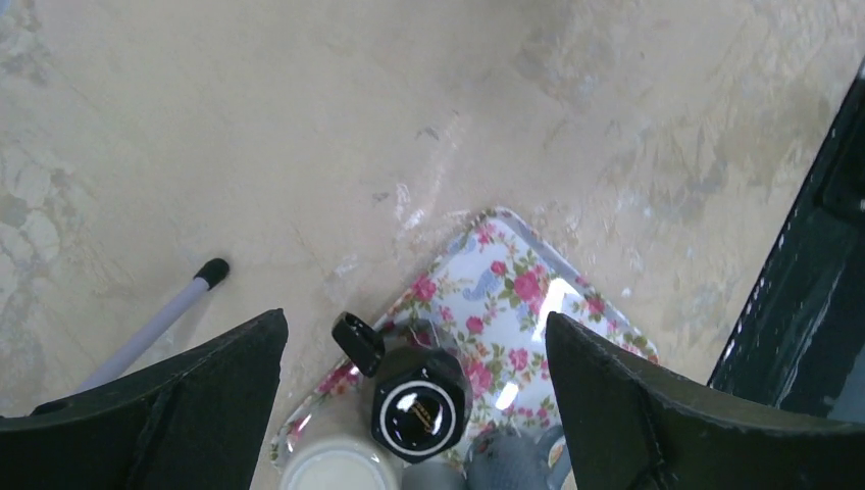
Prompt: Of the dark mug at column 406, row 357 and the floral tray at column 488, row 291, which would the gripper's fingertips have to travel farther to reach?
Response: the floral tray

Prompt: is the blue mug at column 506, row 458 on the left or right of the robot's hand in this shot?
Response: right

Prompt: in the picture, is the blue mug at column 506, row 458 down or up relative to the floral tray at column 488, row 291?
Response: down

